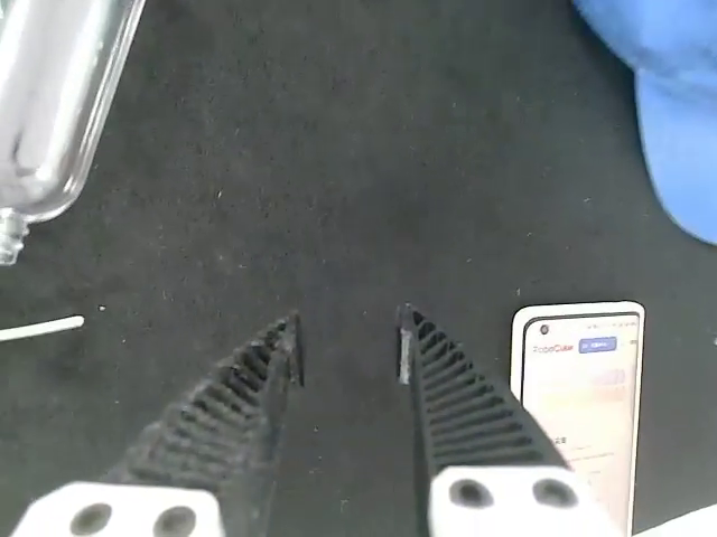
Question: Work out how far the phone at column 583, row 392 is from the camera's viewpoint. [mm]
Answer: 251 millimeters

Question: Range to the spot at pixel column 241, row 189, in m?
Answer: 0.202 meters

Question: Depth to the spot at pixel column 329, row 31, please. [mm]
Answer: 207 millimeters

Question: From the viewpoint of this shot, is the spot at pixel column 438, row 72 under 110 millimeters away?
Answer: no

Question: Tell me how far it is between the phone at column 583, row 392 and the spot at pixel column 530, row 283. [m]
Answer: 0.063 meters

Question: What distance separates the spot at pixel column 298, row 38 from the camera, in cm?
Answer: 20.4 centimeters

